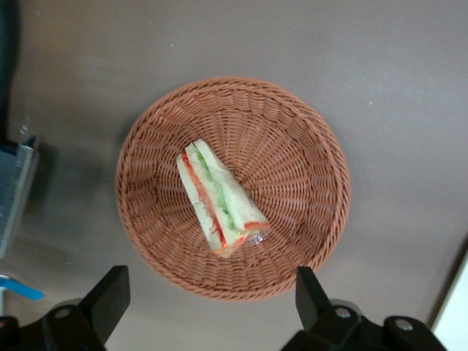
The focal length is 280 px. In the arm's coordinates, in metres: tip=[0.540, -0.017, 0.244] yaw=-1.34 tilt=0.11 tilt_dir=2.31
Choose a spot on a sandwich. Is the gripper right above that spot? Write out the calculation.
Sandwich: pixel (229, 219)
Going straight down, the gripper lands at: (237, 196)
Gap right in the image ≈ -0.005 m
Gap up in the image ≈ -0.017 m
Image right, in the arm's axes = (cos(yaw), sin(yaw)) = (cos(-1.34), sin(-1.34)) = (0.229, -0.973)
Image up, in the arm's axes = (-sin(yaw), cos(yaw)) = (0.973, 0.229)
Move = gap right × image right + gap up × image up = -0.005 × (0.229, -0.973) + (-0.017) × (0.973, 0.229) = (-0.018, 0.001) m
Target = tip + move = (0.540, -0.017) + (-0.018, 0.001) = (0.522, -0.016) m
Length of the move = √((-0.018)² + 0.001²) = 0.018 m
Lined up (within 0.02 m)? 0.018 < 0.02, so yes
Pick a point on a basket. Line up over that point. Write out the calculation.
Basket: pixel (276, 145)
Going straight down, the gripper lands at: (237, 196)
Gap right in the image ≈ 0.046 m
Gap up in the image ≈ 0.049 m
Image right, in the arm's axes = (cos(yaw), sin(yaw)) = (cos(-1.34), sin(-1.34)) = (0.229, -0.973)
Image up, in the arm's axes = (-sin(yaw), cos(yaw)) = (0.973, 0.229)
Move = gap right × image right + gap up × image up = 0.046 × (0.229, -0.973) + 0.049 × (0.973, 0.229) = (0.058, -0.034) m
Target = tip + move = (0.540, -0.017) + (0.058, -0.034) = (0.598, -0.051) m
Length of the move = √(0.058² + (-0.034)²) = 0.067 m
Lined up before the move (within 0.02 m)? 0.067 ≥ 0.02, so no
